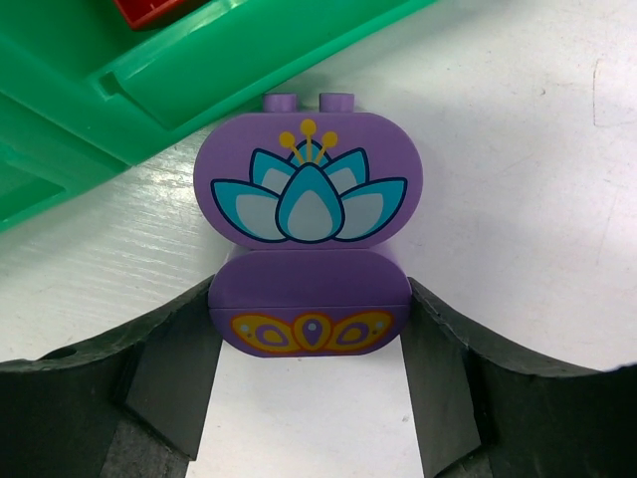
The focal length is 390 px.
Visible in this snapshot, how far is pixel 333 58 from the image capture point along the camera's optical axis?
12.5 centimetres

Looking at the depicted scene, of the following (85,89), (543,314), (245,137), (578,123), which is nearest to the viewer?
(85,89)

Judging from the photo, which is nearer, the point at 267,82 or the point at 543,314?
the point at 267,82

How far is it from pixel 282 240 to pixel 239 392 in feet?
0.301

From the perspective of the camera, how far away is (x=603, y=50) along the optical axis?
129mm

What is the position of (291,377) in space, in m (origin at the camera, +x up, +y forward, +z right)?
(-0.061, 0.169, -0.015)

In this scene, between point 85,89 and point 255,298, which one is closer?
point 85,89

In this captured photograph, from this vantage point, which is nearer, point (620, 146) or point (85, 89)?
point (85, 89)

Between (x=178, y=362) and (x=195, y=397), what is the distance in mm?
20

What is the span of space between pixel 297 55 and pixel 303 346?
85 mm

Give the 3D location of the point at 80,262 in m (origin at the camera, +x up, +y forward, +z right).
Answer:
(-0.010, 0.144, -0.092)

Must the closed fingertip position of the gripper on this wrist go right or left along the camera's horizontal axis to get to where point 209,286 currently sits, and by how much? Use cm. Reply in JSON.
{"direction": "left", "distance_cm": 3.2}

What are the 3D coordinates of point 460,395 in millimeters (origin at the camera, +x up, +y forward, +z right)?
(-32, 77, 27)

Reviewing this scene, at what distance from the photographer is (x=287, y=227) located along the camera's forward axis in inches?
4.37

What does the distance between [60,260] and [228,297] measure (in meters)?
0.074

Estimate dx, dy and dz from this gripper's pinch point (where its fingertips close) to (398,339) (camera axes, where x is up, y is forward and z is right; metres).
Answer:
(-0.025, 0.016, 0.036)

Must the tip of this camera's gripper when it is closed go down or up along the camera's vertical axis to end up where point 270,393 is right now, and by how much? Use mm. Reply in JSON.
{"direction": "down", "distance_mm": 51}

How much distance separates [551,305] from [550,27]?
10.7cm

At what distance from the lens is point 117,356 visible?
0.240 feet

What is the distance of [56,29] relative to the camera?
7.2 centimetres

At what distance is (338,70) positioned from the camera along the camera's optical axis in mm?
126

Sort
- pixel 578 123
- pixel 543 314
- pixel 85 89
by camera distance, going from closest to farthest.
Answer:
pixel 85 89
pixel 578 123
pixel 543 314

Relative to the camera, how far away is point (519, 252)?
15.5 centimetres

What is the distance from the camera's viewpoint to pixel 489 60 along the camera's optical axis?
0.421 ft

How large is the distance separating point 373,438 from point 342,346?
0.283ft

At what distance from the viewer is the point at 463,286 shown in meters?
0.158

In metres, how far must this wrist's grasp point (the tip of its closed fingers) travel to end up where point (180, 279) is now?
0.051
